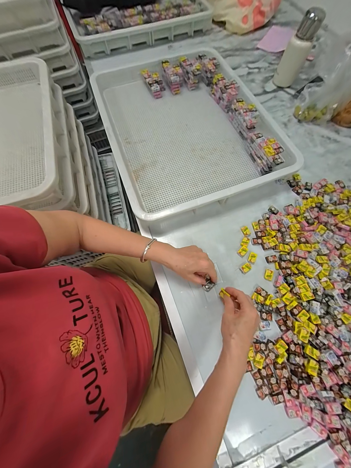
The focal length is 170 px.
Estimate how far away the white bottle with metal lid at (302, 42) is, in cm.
60.3
